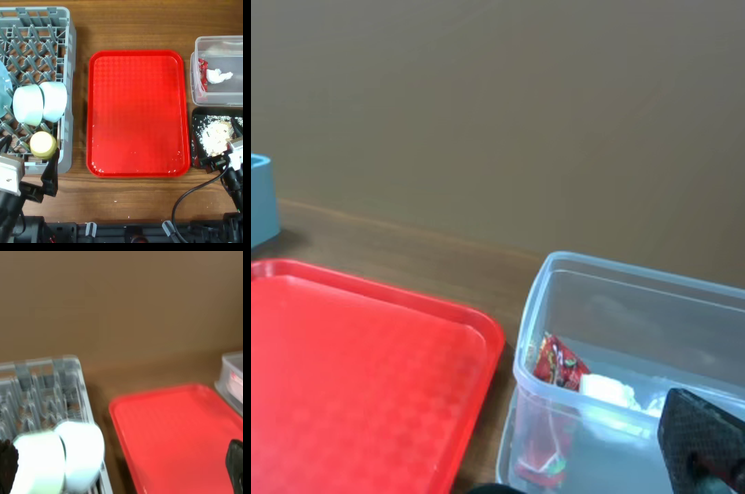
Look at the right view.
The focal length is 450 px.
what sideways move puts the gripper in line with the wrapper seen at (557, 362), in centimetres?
9.1 cm right, approximately.

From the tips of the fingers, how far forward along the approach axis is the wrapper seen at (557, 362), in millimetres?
The wrapper seen at (557, 362) is 226 mm ahead.

